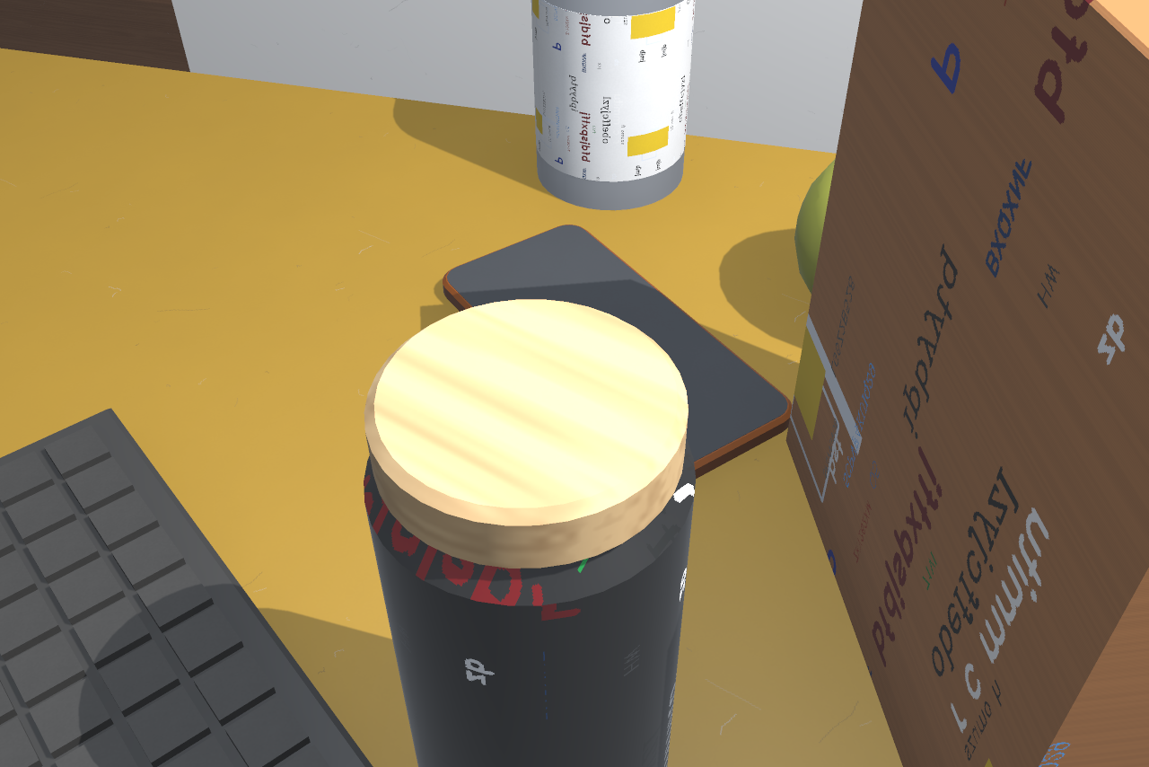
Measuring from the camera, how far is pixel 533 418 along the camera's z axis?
0.636 ft

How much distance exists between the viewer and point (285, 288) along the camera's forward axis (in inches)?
18.01

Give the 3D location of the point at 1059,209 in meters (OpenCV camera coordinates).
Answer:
(0.086, -0.031, 0.197)

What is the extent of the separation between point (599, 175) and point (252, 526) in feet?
0.713

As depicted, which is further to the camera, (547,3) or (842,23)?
(842,23)

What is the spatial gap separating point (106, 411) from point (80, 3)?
80.65 inches

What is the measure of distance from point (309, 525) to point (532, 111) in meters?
0.646

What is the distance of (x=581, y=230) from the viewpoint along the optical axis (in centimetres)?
47.2

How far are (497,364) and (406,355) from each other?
1.7 cm

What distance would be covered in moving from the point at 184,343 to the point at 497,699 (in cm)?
27.2

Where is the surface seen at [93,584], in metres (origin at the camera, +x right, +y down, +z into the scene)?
(-0.141, 0.059, 0.327)

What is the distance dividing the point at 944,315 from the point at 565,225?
24.8 cm

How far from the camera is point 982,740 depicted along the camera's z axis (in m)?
0.248

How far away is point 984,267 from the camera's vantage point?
8.97 inches

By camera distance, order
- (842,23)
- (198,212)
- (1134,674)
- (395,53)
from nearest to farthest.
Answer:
1. (1134,674)
2. (198,212)
3. (842,23)
4. (395,53)

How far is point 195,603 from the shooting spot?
0.321m

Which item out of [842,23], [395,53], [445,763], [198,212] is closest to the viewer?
[445,763]

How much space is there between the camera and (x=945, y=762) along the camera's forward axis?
0.887 feet

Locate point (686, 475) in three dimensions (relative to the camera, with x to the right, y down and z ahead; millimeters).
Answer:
(21, 17, 208)

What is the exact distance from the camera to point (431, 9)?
90.7cm

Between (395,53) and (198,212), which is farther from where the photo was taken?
(395,53)

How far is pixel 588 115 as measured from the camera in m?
0.467
